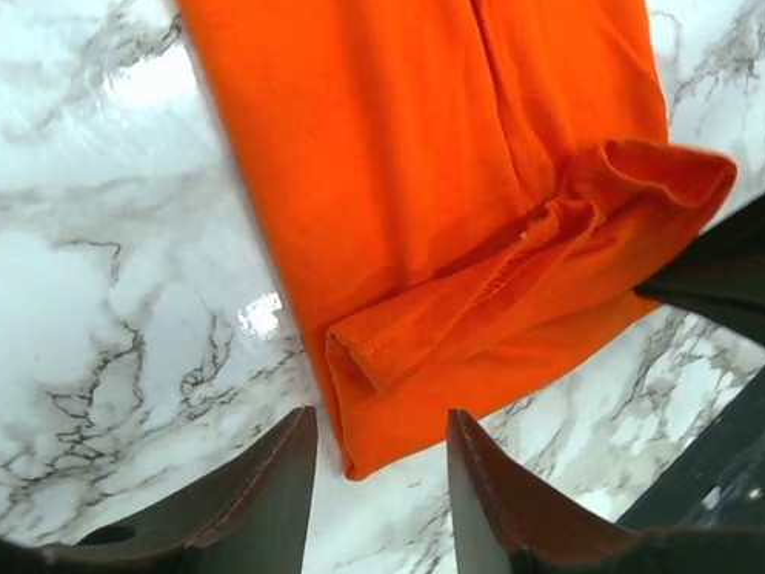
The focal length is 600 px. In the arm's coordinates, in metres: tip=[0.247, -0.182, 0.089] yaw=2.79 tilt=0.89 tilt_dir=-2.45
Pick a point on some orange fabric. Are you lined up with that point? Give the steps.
Orange fabric: at (467, 179)
Where the gripper would land if it went straight down: (276, 376)
Error right in the image ≈ 0.075 m
Error up in the image ≈ 0.071 m
Image right, in the arm's axes = (cos(yaw), sin(yaw)) = (cos(2.79), sin(2.79)) = (-0.939, 0.344)
Image up, in the arm's axes = (-sin(yaw), cos(yaw)) = (-0.344, -0.939)
Move = error right × image right + error up × image up = 0.075 × (-0.939, 0.344) + 0.071 × (-0.344, -0.939) = (-0.095, -0.041) m
New position = tip + move = (0.247, -0.182) + (-0.095, -0.041) = (0.152, -0.223) m
Distance to move = √((-0.095)² + (-0.041)²) = 0.103 m
Lined up (within 0.02 m)? 0.103 ≥ 0.02, so no
